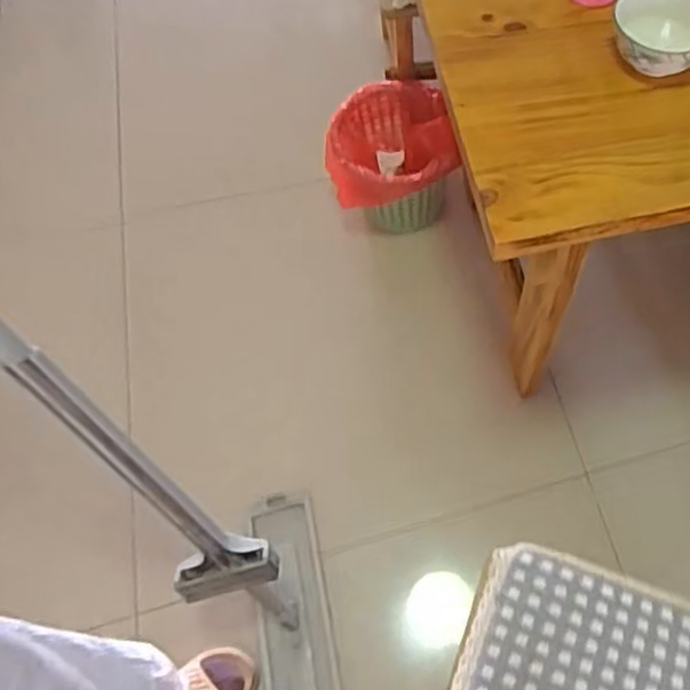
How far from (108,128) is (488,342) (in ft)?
3.728

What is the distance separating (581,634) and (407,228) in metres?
1.034

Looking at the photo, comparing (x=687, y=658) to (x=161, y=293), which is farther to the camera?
(x=161, y=293)

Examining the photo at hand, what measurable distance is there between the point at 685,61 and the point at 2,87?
1742 millimetres

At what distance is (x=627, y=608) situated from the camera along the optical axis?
34.02 inches

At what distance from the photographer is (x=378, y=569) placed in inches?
55.11

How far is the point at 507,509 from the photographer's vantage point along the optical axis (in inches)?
58.03

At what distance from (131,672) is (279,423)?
67.1 centimetres

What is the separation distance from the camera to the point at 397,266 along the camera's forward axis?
5.645 feet

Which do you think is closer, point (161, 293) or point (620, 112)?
point (620, 112)

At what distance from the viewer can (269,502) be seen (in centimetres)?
147.4

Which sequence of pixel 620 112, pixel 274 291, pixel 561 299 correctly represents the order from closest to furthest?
pixel 620 112 < pixel 561 299 < pixel 274 291

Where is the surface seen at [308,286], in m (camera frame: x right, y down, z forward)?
(-0.073, -0.153, 1.800)

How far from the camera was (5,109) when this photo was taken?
1.946 meters

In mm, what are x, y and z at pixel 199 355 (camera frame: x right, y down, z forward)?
(-320, 4, 1858)

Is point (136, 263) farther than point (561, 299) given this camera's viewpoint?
Yes

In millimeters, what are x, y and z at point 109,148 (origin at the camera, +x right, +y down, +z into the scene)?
(-586, -524, 1979)

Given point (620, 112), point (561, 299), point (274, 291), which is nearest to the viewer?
point (620, 112)

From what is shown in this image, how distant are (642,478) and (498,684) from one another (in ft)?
2.254

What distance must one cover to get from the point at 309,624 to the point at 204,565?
0.274 meters

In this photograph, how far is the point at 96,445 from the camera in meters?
0.950

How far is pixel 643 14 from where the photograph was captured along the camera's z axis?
826 millimetres

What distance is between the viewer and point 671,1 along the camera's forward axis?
31.65 inches
